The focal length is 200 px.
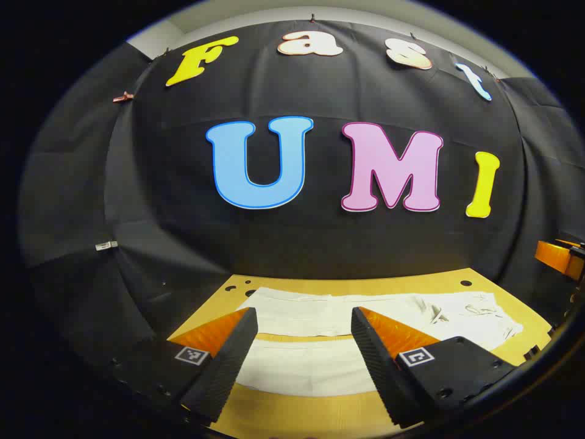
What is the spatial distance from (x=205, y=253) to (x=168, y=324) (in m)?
0.432

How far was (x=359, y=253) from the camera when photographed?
647mm

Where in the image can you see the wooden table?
[295, 417]

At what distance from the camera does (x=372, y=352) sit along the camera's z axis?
84 mm

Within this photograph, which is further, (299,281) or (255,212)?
(299,281)

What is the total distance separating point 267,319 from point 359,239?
416mm

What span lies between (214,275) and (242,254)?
20.1 centimetres

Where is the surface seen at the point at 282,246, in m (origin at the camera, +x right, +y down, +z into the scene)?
(-0.036, 0.105, 0.674)

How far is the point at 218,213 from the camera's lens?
0.643 meters

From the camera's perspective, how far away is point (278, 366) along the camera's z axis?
12.25 inches

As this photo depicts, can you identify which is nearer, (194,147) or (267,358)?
(267,358)

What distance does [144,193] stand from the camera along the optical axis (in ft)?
2.035

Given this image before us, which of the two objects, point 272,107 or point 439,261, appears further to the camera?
point 439,261

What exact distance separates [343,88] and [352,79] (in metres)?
0.056

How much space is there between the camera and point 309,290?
66.9 centimetres

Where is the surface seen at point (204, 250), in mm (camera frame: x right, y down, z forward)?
(-356, 140, 720)

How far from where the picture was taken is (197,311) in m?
0.513

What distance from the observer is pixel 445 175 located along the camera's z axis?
50.7 cm
